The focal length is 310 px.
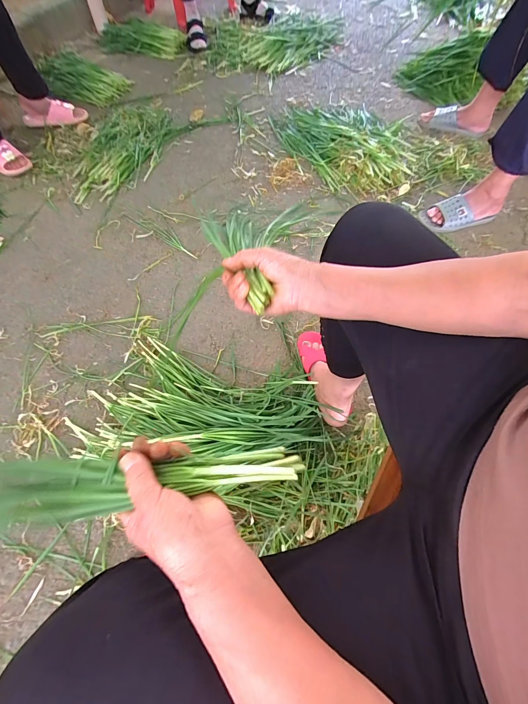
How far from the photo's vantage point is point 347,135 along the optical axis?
3.457 feet

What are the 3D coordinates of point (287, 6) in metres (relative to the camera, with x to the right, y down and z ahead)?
(0.095, -1.384, 1.262)

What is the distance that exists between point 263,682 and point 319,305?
0.31 m

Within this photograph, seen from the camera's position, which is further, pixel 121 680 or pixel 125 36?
pixel 125 36

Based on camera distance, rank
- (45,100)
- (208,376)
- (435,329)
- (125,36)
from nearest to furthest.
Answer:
(435,329)
(208,376)
(45,100)
(125,36)

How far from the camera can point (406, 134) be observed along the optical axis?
43.56 inches

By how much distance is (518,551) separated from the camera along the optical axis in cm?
19.3

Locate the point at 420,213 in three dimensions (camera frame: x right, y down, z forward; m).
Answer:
(0.497, -0.439, 0.998)

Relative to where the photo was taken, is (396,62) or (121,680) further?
(396,62)

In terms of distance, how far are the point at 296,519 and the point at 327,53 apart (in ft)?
5.24

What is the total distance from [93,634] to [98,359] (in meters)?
0.69

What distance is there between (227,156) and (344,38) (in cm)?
66.9

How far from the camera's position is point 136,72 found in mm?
1247

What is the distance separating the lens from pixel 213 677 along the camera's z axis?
19.3 centimetres

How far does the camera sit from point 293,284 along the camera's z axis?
36.0 centimetres

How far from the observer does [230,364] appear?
2.657 feet

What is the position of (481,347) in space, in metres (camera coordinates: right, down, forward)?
(0.228, -0.005, 0.329)

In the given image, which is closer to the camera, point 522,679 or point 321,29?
point 522,679

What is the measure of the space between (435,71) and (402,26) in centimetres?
23.8

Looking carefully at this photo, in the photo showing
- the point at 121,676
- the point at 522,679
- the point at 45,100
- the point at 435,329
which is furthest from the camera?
the point at 45,100

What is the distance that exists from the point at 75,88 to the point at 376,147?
1.16 m

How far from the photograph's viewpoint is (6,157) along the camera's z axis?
1.04 metres

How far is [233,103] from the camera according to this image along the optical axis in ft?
3.96
